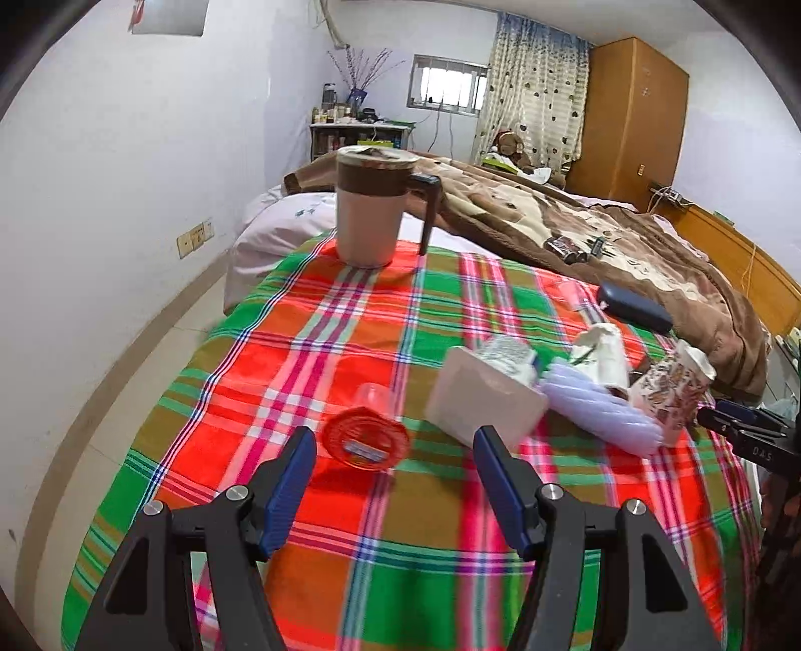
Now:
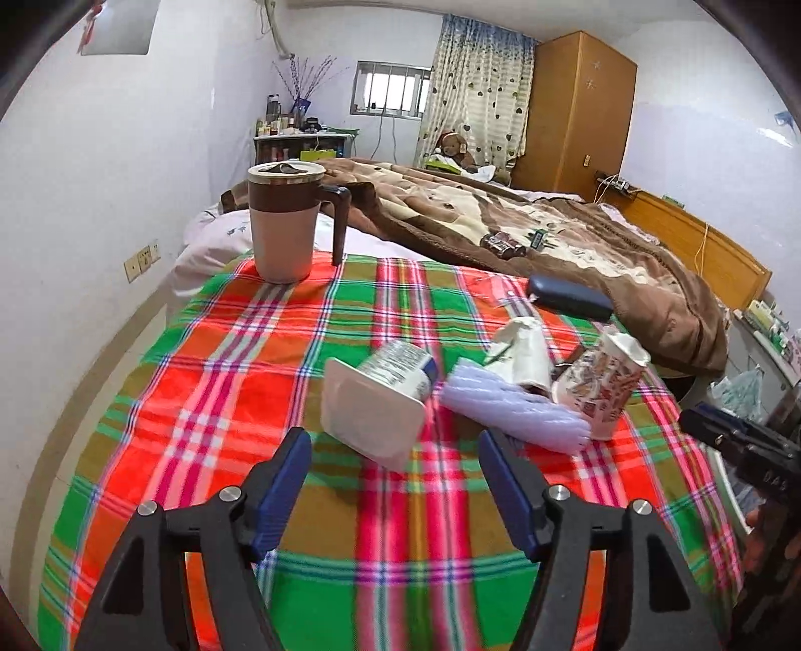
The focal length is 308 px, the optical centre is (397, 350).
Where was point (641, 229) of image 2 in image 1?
[691, 244]
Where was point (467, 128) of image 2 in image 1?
[523, 128]
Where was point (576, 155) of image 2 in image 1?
[631, 163]
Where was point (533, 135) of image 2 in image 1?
[589, 140]
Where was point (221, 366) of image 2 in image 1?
[311, 345]
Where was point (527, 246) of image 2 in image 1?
[588, 252]
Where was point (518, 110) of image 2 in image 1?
[574, 114]
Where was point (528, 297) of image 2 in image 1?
[599, 304]
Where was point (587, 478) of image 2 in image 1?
[653, 481]
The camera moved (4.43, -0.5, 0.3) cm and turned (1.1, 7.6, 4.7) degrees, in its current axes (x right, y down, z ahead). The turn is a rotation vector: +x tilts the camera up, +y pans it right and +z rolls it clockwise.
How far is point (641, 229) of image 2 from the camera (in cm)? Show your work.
Same point in image 1: (691, 244)
Lens distortion: too large to triangulate
Depth ~ 130.5 cm
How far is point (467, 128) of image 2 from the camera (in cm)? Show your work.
Same point in image 1: (523, 128)
Lens distortion: too large to triangulate
Depth ~ 206.1 cm
